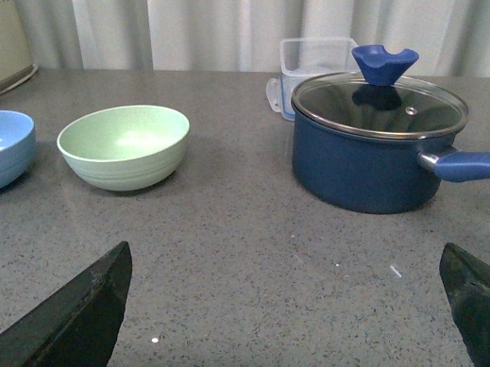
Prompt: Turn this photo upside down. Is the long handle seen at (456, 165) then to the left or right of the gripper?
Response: left

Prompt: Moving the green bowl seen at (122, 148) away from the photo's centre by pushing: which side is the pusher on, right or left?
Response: right

